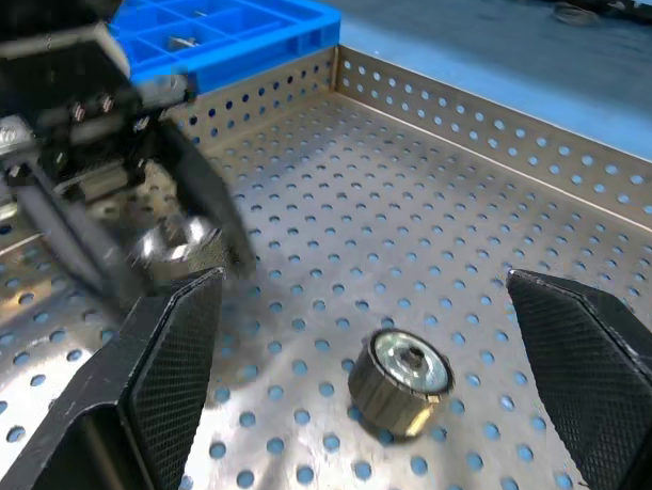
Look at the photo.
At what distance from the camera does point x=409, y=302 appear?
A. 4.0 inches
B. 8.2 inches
B.
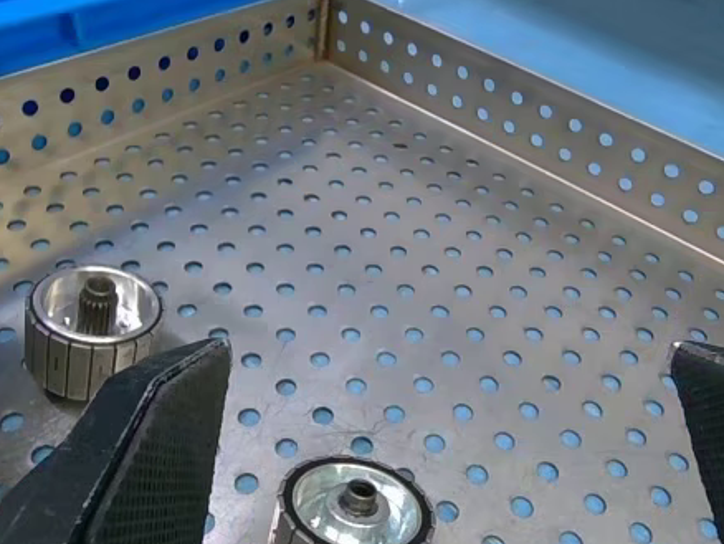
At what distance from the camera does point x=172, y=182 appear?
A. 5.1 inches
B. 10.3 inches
B.
